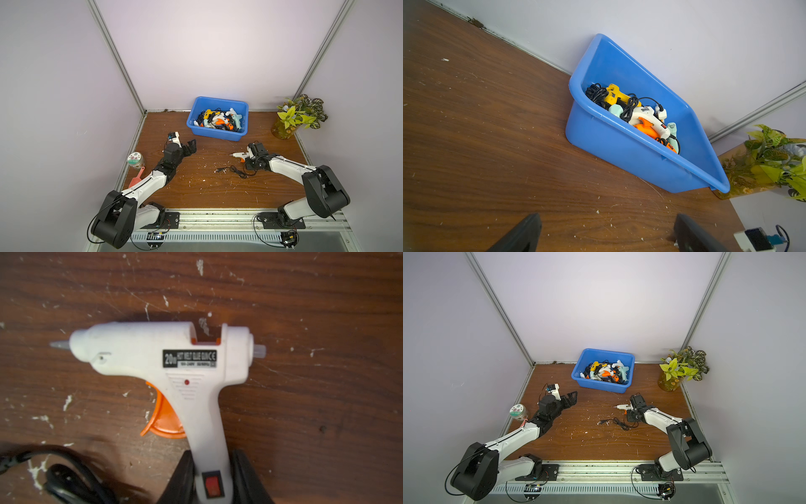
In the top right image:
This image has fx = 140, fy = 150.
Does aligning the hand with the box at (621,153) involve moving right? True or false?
True
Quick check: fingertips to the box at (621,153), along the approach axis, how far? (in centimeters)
17.0
